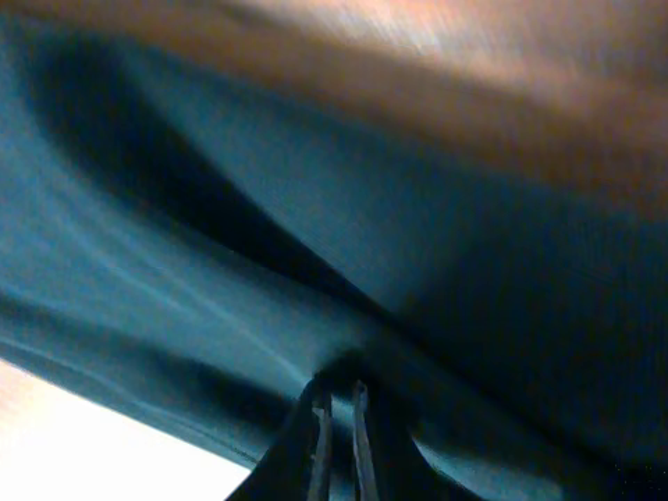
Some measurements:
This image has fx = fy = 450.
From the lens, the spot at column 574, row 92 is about 84 mm away.
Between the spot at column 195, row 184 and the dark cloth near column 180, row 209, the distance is 10 mm.
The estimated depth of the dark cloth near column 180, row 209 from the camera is 126 mm.
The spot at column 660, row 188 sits 82 mm from the camera.
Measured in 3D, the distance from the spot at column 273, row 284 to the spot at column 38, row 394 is 155 mm.
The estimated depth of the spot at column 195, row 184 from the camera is 121 mm.
